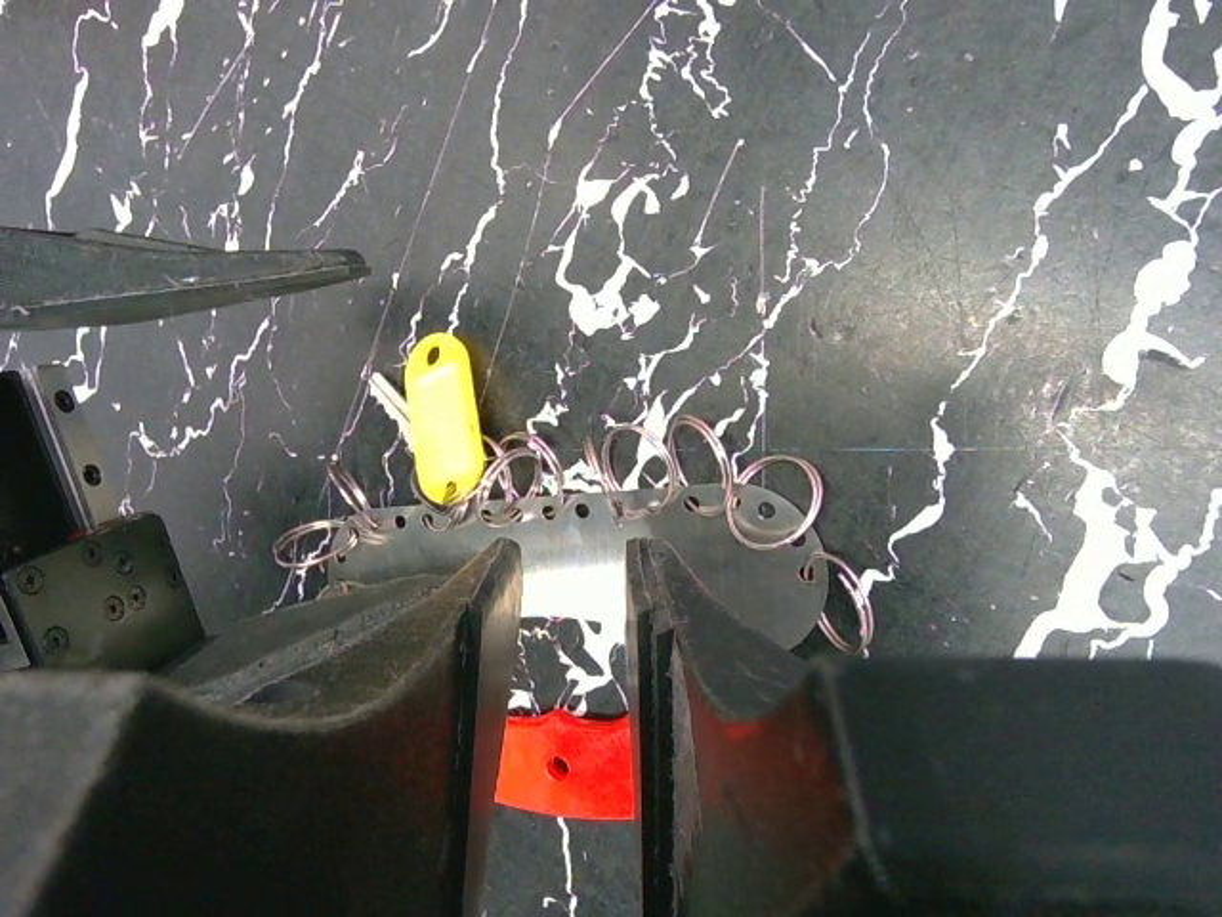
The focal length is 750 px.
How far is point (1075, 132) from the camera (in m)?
0.150
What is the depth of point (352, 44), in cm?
22.0
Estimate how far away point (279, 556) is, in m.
0.248
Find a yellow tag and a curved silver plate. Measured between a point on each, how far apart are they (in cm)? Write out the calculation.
Yellow tag: pixel (440, 386), depth ≈ 20.3 cm
Curved silver plate: pixel (575, 577), depth ≈ 20.3 cm
Difference across the image ≈ 6.3 cm
Depth difference = 20.3 - 20.3 = 0.0 cm
Total distance = sqrt(difference across the image^2 + depth difference^2) = sqrt(6.3^2 + 0.0^2) = 6.3 cm
